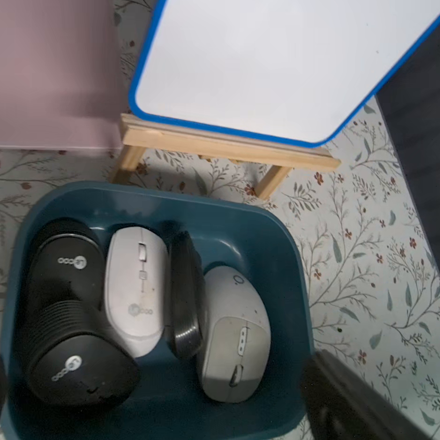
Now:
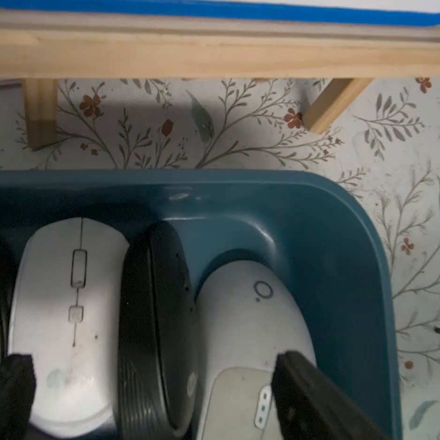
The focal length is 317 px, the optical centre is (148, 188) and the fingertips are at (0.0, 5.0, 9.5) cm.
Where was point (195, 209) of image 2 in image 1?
[200, 231]
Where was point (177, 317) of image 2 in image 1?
[198, 278]
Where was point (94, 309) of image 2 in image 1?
[151, 274]
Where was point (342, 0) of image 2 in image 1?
[272, 132]
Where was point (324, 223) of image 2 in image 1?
[269, 239]
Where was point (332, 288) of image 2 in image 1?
[274, 278]
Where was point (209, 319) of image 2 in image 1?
[210, 292]
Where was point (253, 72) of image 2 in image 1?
[237, 157]
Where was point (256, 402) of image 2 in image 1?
[238, 337]
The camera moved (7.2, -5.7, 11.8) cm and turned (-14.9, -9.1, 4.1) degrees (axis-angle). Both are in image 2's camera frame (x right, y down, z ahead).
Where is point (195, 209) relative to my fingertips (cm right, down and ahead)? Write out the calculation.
In image 1: (200, 231)
Lens distortion: small
With the camera's turn undone = (200, 231) rotated by (14.9, 9.1, -4.1) degrees = (254, 142)
Shift in y = 142 - 209 = -67 px
Pixels from centre = 142 - 188 = -46 px
Depth = (focal length * move down - pixels from centre * move ahead) / shift = (317 * (-5.7) - (-46) * 11.8) / (-67) = (-1806.9 - (-542.8)) / (-67) = -1264.1 / (-67) = 18.9 cm
Right of the camera = (x - centre x) * depth / focal length = (195 - 148) * 18.9 / 317 = 2.8 cm
Down from the camera = (y - centre y) * depth / focal length = (209 - 188) * 18.9 / 317 = 1.3 cm
Offset = (right, down, depth) - fingertips = (2.8, 1.3, 18.9) - (0.0, 5.0, 9.5) = (2.8, -3.7, 9.4) cm
Between the fingers? no
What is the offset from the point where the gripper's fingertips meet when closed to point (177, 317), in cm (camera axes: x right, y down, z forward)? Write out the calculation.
In image 1: (198, 278)
Lens distortion: small
With the camera's turn undone = (198, 278) rotated by (14.9, 9.1, -4.1) degrees = (252, 189)
Shift in y = 189 - 317 = -128 px
Pixels from centre = 189 - 188 = 1 px
Depth = (focal length * move down - pixels from centre * move ahead) / shift = (317 * (-5.7) - 1 * 11.8) / (-128) = (-1806.9 - 11.8) / (-128) = -1818.7 / (-128) = 14.2 cm
Right of the camera ≈ 1.3 cm
Down from the camera ≈ 5.4 cm
Offset = (right, down, depth) - fingertips = (1.3, 5.4, 14.2) - (0.0, 5.0, 9.5) = (1.3, 0.4, 4.7) cm
Between the fingers? no
